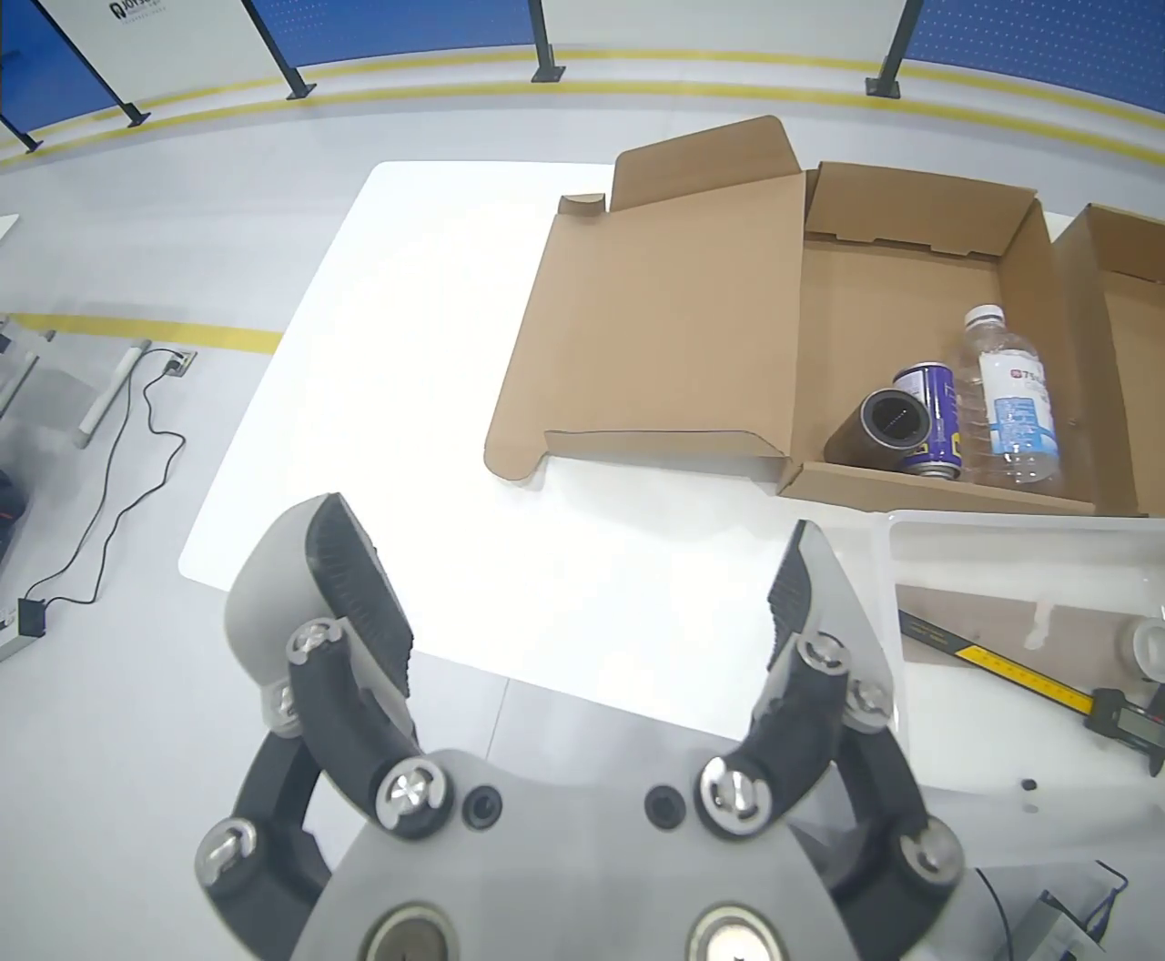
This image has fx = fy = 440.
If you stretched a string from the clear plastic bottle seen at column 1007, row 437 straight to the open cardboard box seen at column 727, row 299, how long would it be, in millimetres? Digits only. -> 240
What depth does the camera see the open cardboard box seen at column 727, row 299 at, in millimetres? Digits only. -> 385
